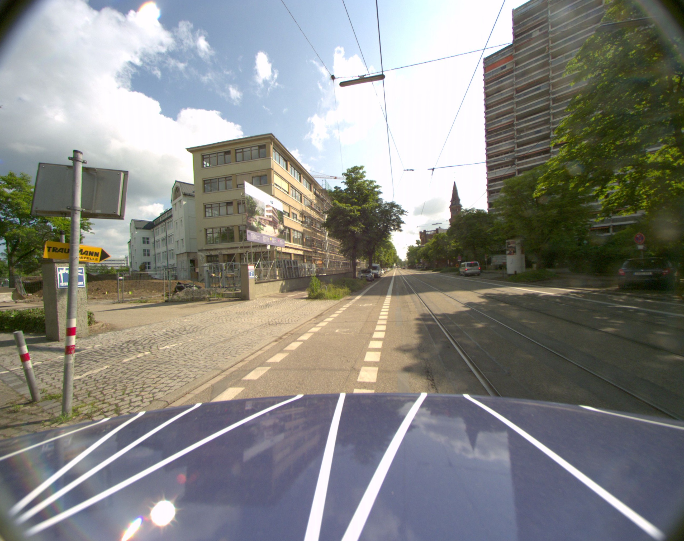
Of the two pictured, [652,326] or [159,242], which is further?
[159,242]

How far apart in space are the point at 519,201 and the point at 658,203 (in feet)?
28.4

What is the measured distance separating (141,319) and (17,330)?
2.76 meters

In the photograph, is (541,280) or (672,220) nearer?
(672,220)

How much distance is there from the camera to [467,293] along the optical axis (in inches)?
507

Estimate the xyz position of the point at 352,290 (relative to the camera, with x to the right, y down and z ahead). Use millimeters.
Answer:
(665, 1285, 17303)

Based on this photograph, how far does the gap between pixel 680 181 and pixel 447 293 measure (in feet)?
39.4

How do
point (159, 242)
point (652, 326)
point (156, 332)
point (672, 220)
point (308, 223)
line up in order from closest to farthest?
1. point (652, 326)
2. point (156, 332)
3. point (672, 220)
4. point (308, 223)
5. point (159, 242)

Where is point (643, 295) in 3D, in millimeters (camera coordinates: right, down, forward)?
(12530, 950, 10037)

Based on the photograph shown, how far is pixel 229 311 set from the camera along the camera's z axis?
10.4 meters

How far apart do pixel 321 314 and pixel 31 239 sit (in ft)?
102

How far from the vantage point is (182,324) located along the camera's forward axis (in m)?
8.12

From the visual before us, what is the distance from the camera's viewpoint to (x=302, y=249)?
146 feet

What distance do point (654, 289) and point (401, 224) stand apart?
75.0 feet

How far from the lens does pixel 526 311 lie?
7.69m

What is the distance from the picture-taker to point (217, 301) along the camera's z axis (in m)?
13.4

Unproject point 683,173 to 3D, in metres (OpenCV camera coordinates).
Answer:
(13.95, -4.09, 9.84)

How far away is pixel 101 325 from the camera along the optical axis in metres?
8.16

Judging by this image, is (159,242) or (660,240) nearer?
(660,240)

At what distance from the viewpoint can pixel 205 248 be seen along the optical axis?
37195 millimetres

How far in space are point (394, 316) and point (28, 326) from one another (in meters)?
10.4

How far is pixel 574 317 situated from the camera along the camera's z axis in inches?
259

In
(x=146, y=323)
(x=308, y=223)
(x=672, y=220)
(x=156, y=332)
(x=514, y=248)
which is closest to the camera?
(x=156, y=332)
